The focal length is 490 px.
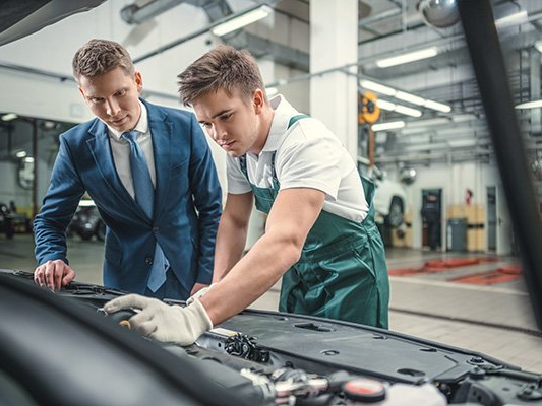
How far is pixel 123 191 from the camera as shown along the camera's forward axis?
1.69m

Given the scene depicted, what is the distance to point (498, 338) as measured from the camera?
3.73 meters

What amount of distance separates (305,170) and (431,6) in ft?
15.9

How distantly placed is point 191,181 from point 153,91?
685 cm

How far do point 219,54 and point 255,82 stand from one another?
12cm

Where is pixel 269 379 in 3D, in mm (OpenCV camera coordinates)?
(-2, 269, 743)

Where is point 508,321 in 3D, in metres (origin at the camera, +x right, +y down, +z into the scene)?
(2.09, 1.04, 4.30)

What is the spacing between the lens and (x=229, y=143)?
133 cm

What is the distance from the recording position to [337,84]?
7044mm

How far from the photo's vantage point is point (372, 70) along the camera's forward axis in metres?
11.0

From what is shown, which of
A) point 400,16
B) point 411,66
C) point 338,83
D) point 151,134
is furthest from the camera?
point 411,66

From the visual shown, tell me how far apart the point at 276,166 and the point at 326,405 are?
33.3 inches

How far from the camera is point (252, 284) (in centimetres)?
105

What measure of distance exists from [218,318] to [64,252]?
94 cm

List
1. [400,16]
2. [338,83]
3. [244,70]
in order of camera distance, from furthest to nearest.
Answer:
[400,16], [338,83], [244,70]

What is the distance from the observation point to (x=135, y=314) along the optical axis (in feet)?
3.04

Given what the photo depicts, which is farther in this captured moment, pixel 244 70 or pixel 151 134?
pixel 151 134

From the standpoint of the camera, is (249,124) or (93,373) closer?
(93,373)

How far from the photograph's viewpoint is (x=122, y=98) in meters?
1.54

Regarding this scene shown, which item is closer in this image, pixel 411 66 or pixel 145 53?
pixel 145 53

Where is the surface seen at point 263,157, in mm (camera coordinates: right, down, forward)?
(-21, -134, 1448)

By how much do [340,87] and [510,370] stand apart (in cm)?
653

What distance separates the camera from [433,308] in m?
4.86
